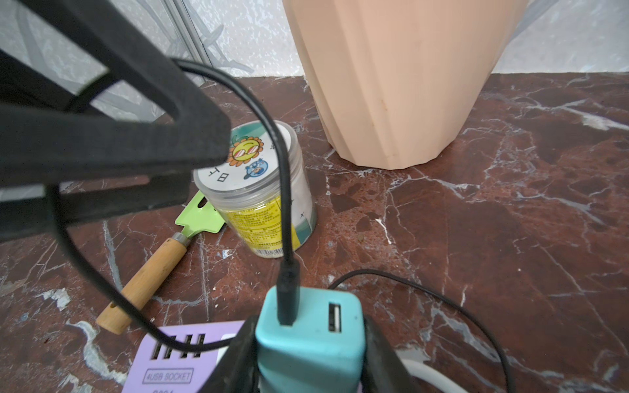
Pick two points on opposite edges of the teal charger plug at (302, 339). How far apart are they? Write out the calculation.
Real size ≈ 3.8 cm
Opposite edges: (256, 339), (365, 339)
Size in the image = 365 - 256 = 109 px
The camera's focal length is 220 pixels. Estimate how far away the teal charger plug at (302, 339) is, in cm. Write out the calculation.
Depth = focal length · real size / size in the image = 220 · 3.8 / 109 = 7.7 cm
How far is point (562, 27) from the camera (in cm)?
28.2
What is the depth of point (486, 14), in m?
0.132
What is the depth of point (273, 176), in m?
0.147
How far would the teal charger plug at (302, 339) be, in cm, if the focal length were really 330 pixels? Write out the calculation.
Depth = focal length · real size / size in the image = 330 · 3.8 / 109 = 11.5 cm
